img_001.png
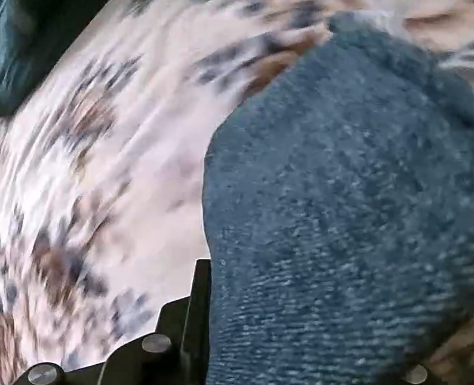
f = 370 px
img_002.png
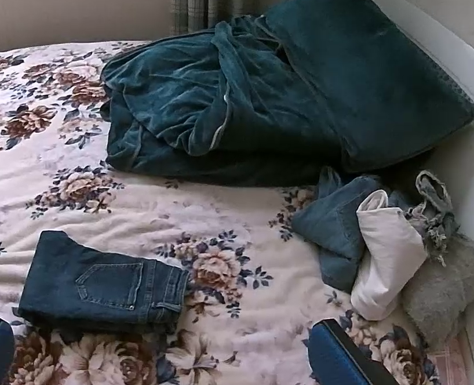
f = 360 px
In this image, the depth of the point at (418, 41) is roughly 107.7 centimetres.
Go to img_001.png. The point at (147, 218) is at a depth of 41.5 centimetres.
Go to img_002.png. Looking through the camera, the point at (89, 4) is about 147.7 centimetres away.
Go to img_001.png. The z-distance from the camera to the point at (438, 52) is 28.7 centimetres.
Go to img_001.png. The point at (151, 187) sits 42.7 centimetres from the camera.
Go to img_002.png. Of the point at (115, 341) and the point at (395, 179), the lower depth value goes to the point at (115, 341).
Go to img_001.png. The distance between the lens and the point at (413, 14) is 31.3 centimetres.
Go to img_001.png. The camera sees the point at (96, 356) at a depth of 39.3 centimetres.
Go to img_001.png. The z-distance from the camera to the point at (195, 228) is 37.1 centimetres.
